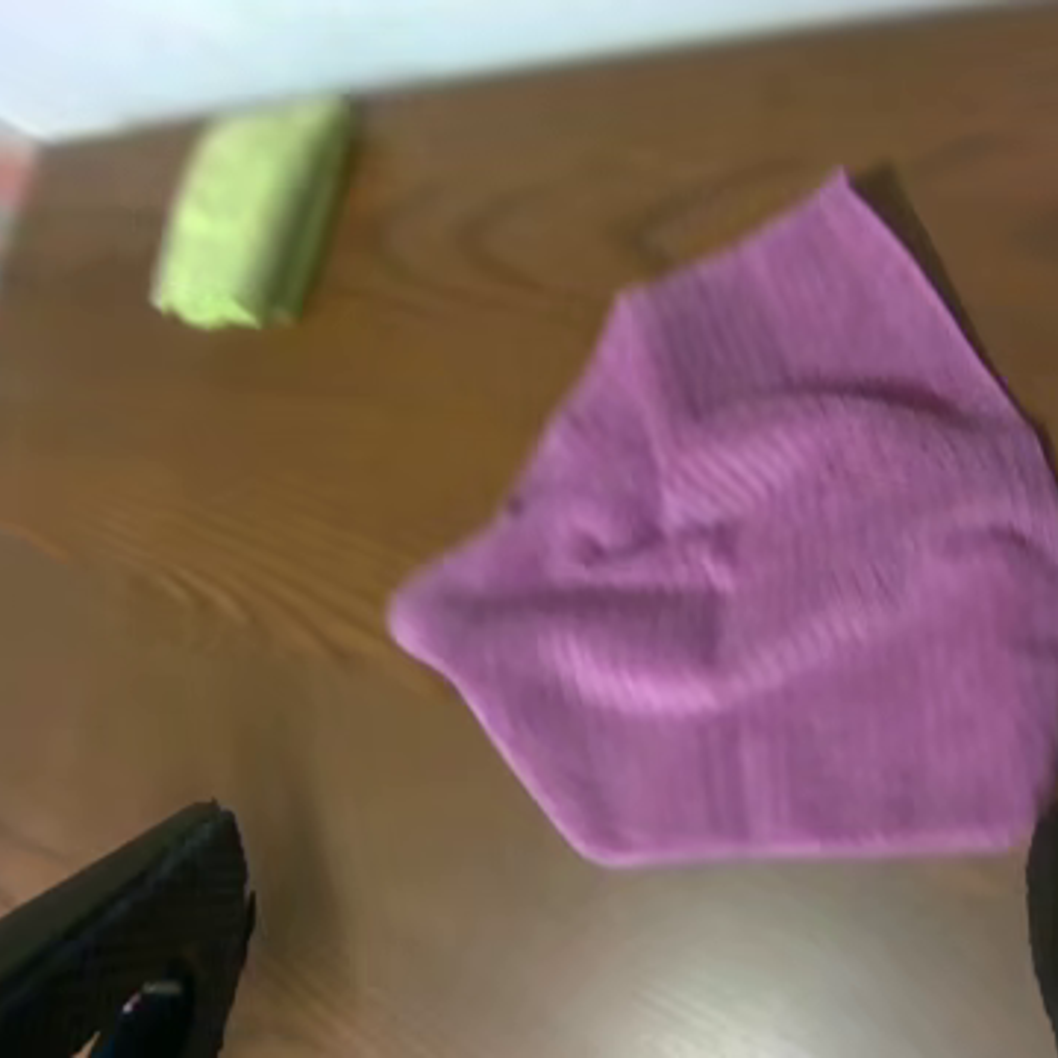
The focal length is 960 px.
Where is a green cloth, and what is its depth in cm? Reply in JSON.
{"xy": [251, 221], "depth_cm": 59.2}
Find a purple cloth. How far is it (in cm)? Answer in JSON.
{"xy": [745, 630], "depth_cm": 39.9}
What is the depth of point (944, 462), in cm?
37.0
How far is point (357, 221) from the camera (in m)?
0.603
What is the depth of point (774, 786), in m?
0.377
